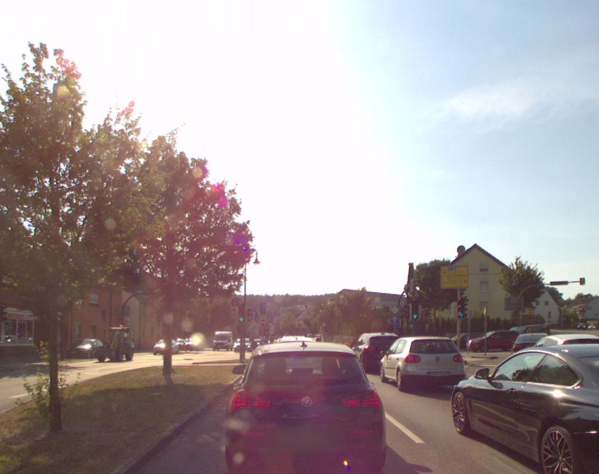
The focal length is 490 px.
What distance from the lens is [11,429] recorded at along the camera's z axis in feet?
22.8

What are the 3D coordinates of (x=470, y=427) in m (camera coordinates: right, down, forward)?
(2.59, 2.85, 7.21)

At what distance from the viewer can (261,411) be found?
4754 mm

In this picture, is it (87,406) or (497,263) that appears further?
(497,263)

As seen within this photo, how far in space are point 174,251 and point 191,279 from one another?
1.36m

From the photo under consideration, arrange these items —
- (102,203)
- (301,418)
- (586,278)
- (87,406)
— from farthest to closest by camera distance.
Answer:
1. (586,278)
2. (87,406)
3. (102,203)
4. (301,418)

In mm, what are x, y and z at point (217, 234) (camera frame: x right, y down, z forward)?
(-2659, -9, 15867)

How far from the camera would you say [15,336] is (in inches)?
1341

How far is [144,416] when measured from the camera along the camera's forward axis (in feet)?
26.4

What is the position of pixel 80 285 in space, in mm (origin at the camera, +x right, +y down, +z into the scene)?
(-3538, 774, 7769)

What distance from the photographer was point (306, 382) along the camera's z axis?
4.86 meters

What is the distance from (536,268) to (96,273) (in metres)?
60.4

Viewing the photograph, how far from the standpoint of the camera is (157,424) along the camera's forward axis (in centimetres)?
726

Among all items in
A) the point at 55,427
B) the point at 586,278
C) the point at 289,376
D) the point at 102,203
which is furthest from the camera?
the point at 586,278

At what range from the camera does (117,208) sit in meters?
7.06

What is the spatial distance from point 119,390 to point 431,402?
26.0 feet

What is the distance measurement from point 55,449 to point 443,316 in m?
57.2

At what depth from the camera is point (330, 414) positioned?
15.5 feet

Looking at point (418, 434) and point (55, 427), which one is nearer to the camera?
point (55, 427)

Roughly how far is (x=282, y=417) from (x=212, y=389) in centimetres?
823

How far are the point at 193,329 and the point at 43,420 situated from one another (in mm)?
69722

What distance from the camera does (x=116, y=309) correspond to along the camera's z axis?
2110 inches

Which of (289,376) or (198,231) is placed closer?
(289,376)
